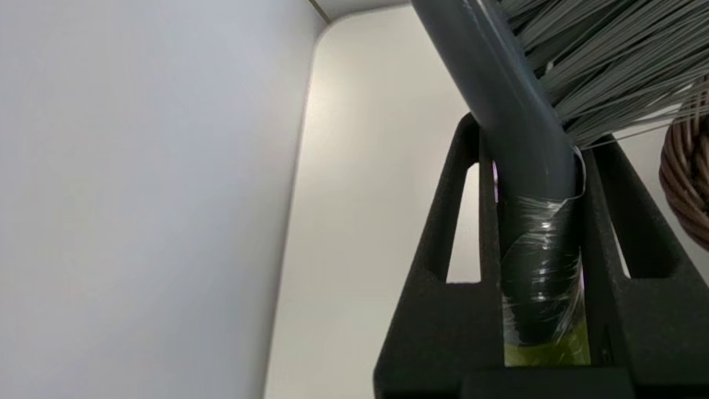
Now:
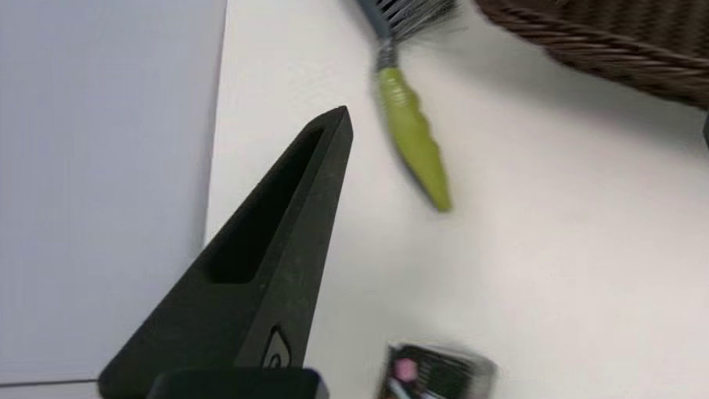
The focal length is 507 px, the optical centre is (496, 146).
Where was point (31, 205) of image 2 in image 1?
out of view
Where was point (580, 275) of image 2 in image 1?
out of view
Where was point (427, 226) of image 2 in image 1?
out of view
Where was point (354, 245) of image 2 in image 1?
out of view
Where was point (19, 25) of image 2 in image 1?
out of view
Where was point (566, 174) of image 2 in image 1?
out of view
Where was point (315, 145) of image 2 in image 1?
on the gripper
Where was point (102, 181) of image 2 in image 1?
out of view
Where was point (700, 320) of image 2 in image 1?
out of view
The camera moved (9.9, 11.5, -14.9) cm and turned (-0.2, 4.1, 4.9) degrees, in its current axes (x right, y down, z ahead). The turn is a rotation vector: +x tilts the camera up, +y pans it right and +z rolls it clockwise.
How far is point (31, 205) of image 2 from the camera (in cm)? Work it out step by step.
In image 1: out of view, so can't triangulate
Depth by eye ≈ 29.0 cm
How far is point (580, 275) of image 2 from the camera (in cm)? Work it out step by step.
In image 1: out of view, so can't triangulate
Depth by eye ≈ 33.3 cm
